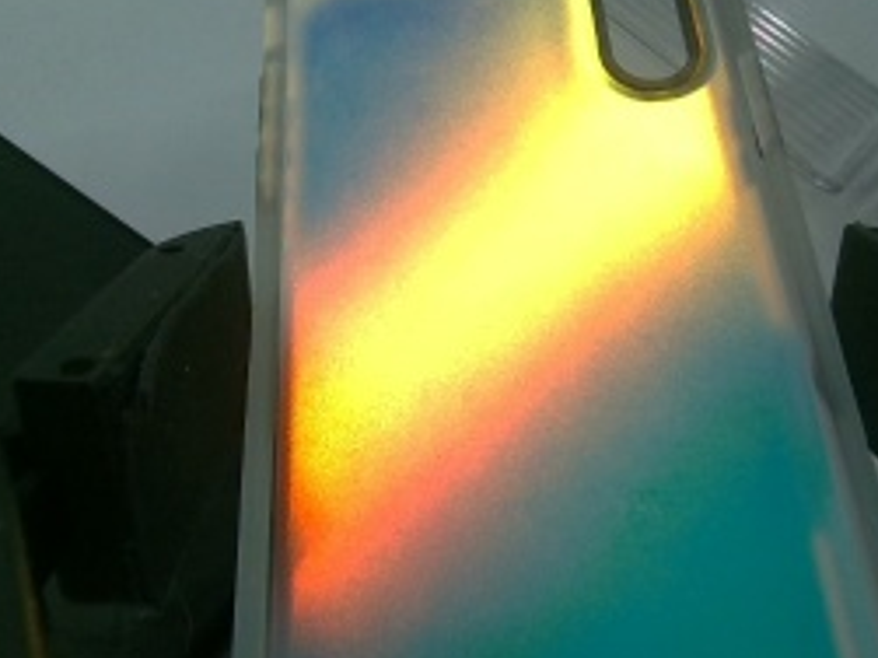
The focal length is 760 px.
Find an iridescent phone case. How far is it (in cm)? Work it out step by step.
Pixel: (561, 495)
Opposite edges: (257, 285), (817, 281)
Span in pixels = sqrt((817 - 257)^2 + (285 - 281)^2) = 560 px
True span ≈ 6.5 cm
Distance from the camera = focal length * true span / span in pixels = 760 * 6.5 / 560 = 8.8 cm
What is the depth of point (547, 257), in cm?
9.1
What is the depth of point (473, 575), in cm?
8.0
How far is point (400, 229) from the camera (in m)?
0.093
